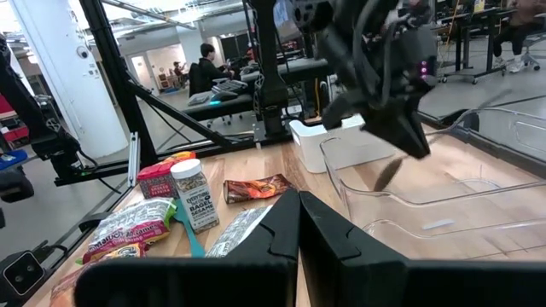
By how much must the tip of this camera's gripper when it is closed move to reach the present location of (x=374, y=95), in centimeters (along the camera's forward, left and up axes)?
(21.0, -10.6, 8.7)

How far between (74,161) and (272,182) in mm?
633

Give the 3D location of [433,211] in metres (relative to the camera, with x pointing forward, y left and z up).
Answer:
(0.371, -0.217, -0.077)

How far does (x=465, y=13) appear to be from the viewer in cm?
354.1

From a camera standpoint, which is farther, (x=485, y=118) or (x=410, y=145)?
(x=485, y=118)

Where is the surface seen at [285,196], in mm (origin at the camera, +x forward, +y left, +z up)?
(96, -4, -14)

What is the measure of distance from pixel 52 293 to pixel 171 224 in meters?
0.18

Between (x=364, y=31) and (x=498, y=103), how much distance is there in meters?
3.47

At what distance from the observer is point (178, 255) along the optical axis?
39.2 cm

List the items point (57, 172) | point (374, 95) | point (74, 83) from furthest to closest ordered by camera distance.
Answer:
point (74, 83) → point (57, 172) → point (374, 95)

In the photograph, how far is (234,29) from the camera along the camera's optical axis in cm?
431.2

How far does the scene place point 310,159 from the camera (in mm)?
532

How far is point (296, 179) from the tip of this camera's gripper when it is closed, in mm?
435

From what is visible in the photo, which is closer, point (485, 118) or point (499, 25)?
point (485, 118)

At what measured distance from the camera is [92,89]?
11.430 feet

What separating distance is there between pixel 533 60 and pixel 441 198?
16.462ft

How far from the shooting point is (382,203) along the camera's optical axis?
411 mm

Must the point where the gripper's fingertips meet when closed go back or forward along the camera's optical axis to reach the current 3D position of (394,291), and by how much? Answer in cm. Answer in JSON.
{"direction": "back", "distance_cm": 7.1}

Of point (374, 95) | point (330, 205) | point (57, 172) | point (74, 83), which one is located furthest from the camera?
point (74, 83)

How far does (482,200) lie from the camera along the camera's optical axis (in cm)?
37.4

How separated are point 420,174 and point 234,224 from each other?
0.32 meters

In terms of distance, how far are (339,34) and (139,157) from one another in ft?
1.97

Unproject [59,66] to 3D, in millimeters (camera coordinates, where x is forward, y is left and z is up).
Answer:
(3316, 2594, 1080)

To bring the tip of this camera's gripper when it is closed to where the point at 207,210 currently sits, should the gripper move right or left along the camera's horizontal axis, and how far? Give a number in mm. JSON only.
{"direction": "left", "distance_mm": 114}

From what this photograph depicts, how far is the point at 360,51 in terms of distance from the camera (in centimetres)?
33.0

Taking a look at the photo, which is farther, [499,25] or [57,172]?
[499,25]

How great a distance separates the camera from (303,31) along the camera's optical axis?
406mm
